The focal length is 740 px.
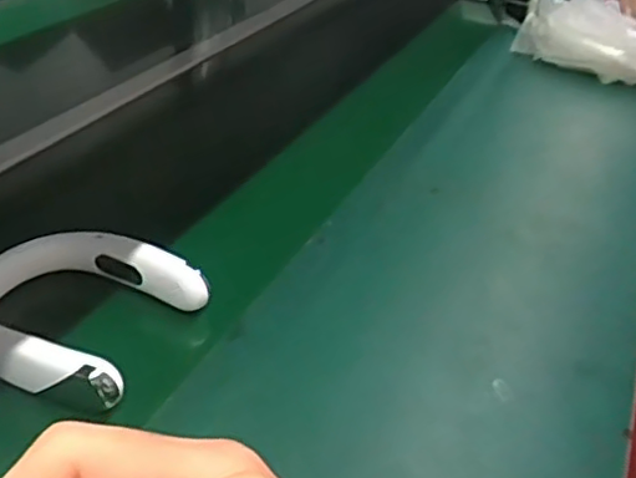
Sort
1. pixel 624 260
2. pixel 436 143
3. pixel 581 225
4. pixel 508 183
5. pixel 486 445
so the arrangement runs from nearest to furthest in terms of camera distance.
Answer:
pixel 486 445 < pixel 624 260 < pixel 581 225 < pixel 508 183 < pixel 436 143

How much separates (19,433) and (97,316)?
0.146 metres

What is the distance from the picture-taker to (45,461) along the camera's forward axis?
18.4 centimetres

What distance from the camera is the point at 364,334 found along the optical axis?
28.76 inches

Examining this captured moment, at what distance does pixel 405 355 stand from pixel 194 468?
1.784ft

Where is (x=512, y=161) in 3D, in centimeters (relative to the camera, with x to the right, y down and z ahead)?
(29.9, -12.0, 113.5)

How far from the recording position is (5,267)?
2.367 feet

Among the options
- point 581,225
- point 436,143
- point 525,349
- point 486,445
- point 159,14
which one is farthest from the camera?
point 159,14

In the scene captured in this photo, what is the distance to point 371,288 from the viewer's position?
81.2 centimetres

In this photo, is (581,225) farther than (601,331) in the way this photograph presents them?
Yes

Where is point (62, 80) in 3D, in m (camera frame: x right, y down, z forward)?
(-0.573, -0.356, 1.650)

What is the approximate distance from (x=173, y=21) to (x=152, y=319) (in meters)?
1.424

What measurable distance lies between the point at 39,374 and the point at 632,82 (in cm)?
118.0

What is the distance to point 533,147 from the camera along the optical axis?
1155 mm

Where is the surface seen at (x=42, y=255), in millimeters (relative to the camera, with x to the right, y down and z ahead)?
(-279, 17, 745)

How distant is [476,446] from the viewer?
653 mm

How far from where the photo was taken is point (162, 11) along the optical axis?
200.2cm

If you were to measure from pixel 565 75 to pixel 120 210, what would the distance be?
0.942m

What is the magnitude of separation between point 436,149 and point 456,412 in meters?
0.616

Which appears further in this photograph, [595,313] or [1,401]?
[595,313]

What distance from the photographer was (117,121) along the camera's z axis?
60.74 inches

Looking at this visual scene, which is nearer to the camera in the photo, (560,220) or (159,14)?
(560,220)

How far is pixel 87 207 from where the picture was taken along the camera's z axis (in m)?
1.428
